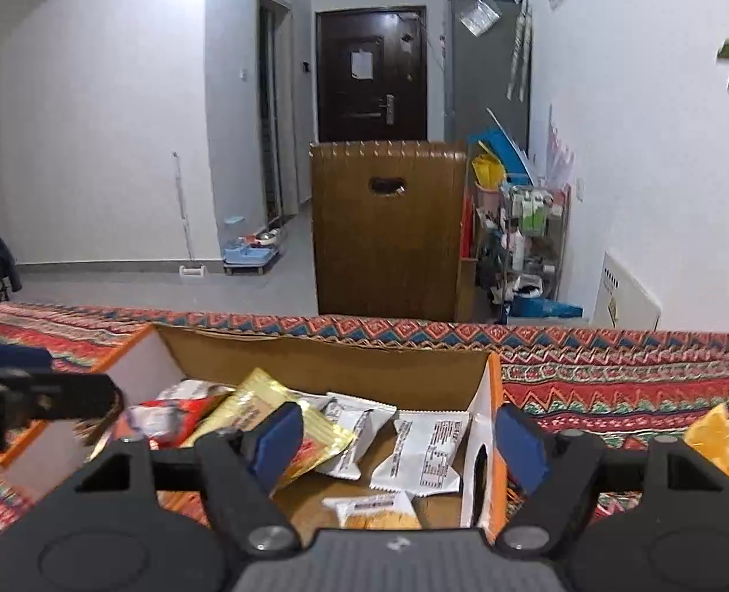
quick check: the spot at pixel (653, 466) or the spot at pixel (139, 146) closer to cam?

The spot at pixel (653, 466).

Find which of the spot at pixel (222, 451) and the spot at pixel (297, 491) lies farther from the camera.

The spot at pixel (297, 491) is farther.

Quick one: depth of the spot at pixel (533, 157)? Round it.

The spot at pixel (533, 157) sits about 95 in away.

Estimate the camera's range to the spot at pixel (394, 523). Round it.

Its depth is about 10 in.

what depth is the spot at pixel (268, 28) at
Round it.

The camera is 126 in from the spot at pixel (268, 28).

